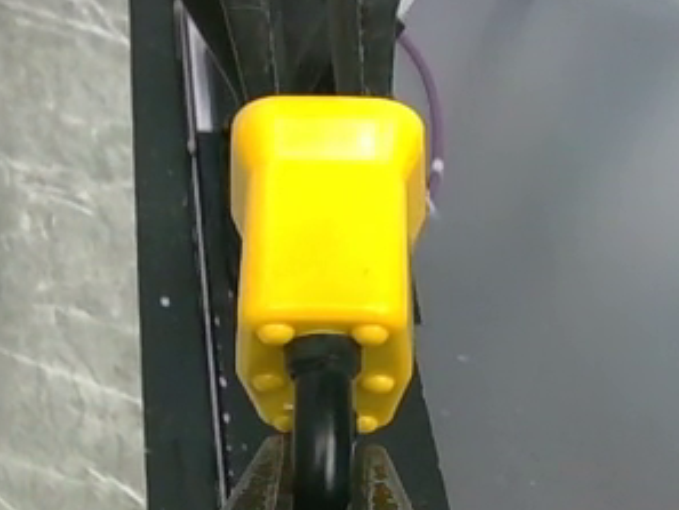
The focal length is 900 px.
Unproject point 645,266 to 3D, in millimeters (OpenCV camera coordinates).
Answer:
(214, 8, 620)

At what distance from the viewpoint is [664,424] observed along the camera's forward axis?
54.1 centimetres

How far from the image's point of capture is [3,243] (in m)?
0.476

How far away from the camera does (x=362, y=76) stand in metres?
0.156

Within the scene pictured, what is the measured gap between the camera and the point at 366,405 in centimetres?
13.5

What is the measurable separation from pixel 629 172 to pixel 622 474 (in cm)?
25.8

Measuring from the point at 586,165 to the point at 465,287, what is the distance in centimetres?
17.3

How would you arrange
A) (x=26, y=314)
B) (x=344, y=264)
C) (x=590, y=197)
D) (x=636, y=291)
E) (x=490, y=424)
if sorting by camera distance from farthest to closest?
1. (x=590, y=197)
2. (x=636, y=291)
3. (x=490, y=424)
4. (x=26, y=314)
5. (x=344, y=264)

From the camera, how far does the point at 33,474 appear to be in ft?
1.338

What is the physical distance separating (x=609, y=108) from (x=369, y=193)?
63.6cm

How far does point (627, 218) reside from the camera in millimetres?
644

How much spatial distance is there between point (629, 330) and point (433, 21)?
28.4cm

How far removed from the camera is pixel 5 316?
1.481ft

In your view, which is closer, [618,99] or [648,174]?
[648,174]

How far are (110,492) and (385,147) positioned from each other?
1.094 feet

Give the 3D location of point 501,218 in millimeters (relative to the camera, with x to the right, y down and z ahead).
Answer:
(109, -23, 600)

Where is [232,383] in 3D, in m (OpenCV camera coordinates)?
(-0.056, 0.068, 0.468)

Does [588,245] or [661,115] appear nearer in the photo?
[588,245]

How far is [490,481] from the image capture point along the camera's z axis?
18.74 inches

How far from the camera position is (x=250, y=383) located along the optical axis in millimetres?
126

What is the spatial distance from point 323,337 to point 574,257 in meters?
0.510

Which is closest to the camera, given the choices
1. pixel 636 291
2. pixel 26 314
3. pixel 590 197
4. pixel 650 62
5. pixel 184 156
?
pixel 26 314

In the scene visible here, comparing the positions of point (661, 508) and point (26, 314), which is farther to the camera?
point (661, 508)
